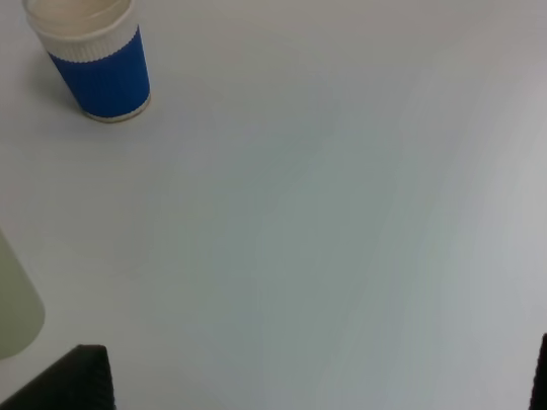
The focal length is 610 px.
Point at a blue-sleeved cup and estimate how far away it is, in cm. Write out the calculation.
Location: (93, 55)
Edges: (54, 63), (142, 47)
Size in pixels = sqrt((142 - 54)**2 + (63 - 47)**2) = 89 px
Actual size ~ 6.2 cm
Distance from the camera = focal length * actual size / size in pixels = 610 * 6.2 / 89 = 42.5 cm
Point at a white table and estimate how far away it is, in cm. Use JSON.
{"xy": [368, 224], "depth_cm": 42.4}
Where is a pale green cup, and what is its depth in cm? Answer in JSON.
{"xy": [3, 295], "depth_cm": 34.3}
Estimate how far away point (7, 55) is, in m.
0.543
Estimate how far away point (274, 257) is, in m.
0.410
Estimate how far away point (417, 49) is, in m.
0.536
